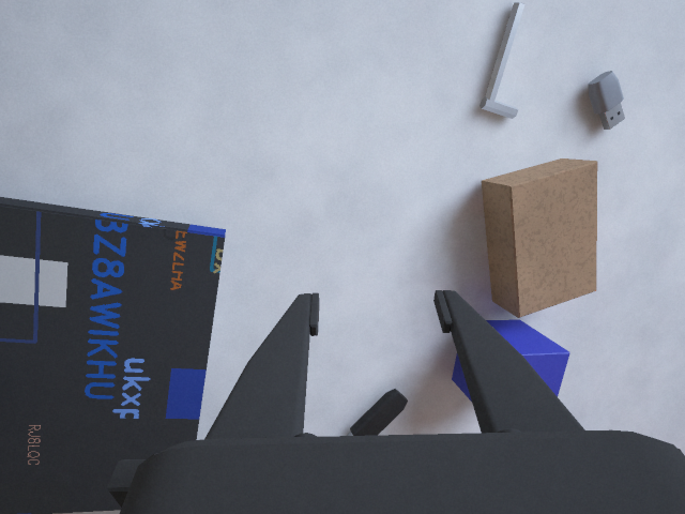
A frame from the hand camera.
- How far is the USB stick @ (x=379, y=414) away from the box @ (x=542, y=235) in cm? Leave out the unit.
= 14.7
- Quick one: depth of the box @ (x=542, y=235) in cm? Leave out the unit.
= 22.7
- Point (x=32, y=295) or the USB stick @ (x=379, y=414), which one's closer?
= point (x=32, y=295)
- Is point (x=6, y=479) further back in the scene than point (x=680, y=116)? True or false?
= False
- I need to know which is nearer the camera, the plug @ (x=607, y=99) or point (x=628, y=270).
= plug @ (x=607, y=99)
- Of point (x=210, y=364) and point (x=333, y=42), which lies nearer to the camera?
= point (x=333, y=42)
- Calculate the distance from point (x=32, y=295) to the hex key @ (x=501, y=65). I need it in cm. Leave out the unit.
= 25.6
